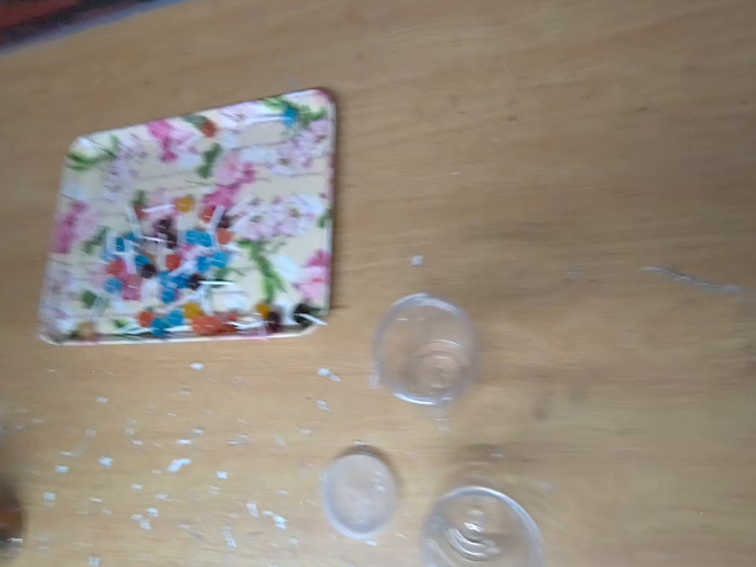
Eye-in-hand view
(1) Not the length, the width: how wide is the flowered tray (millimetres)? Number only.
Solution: 212
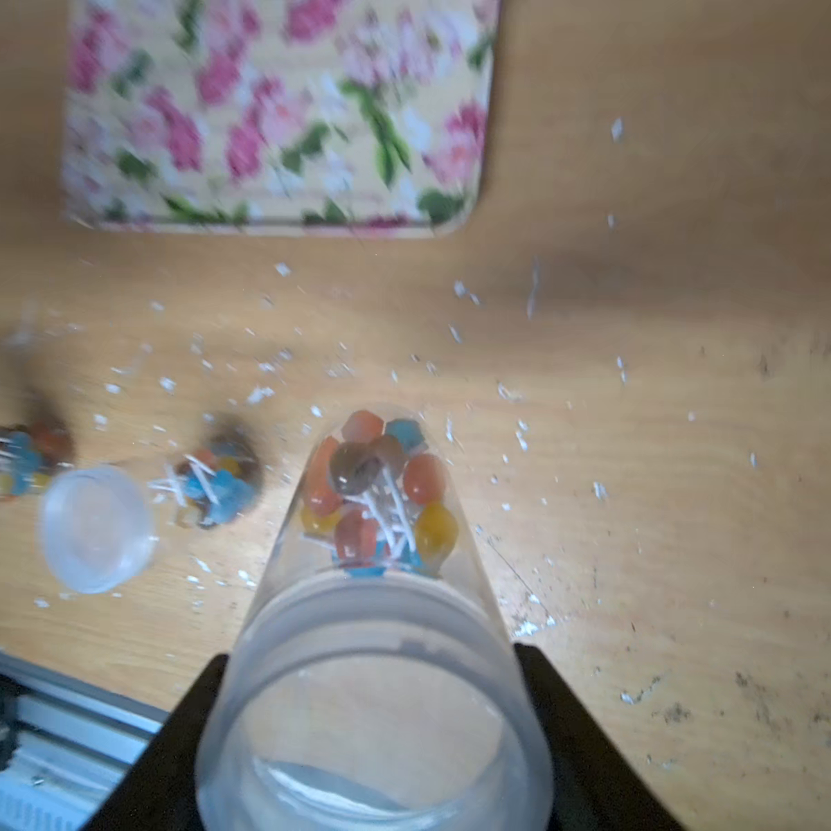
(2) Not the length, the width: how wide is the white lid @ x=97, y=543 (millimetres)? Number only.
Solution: 57
